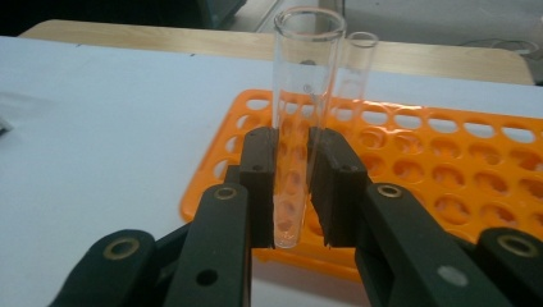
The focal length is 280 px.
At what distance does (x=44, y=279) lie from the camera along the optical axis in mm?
198

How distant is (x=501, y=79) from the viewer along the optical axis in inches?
12.32

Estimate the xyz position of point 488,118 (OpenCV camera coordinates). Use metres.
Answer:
(0.149, -0.024, 0.190)

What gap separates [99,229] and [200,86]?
0.599 ft

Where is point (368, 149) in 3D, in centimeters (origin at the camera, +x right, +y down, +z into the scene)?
(6.4, -0.3, 18.2)

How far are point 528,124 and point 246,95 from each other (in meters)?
0.20

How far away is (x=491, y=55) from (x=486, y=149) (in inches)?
9.80

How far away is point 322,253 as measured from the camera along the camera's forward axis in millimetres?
150

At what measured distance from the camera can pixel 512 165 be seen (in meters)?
0.16

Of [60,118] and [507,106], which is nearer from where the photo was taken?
[507,106]

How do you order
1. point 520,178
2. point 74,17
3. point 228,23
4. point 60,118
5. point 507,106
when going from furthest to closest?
point 228,23
point 74,17
point 60,118
point 507,106
point 520,178

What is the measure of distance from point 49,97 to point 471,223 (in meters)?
0.44

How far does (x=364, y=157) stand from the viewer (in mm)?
179

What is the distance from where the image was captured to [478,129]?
7.56 inches

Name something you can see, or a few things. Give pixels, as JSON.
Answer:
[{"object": "clear tube", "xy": [301, 83]}]

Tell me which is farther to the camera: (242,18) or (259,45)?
(242,18)

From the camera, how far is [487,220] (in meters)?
0.15

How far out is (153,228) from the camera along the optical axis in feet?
0.70
